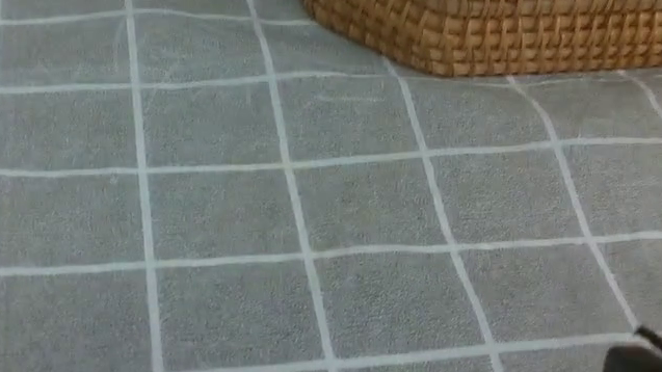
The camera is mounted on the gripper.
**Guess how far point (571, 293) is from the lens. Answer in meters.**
0.300 m

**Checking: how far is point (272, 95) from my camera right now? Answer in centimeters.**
34.7 cm

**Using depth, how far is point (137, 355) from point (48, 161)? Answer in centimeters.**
8.3 cm

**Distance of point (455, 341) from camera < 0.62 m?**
Yep

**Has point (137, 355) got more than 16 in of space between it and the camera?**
Nope

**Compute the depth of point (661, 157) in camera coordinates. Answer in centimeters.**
35.6 cm

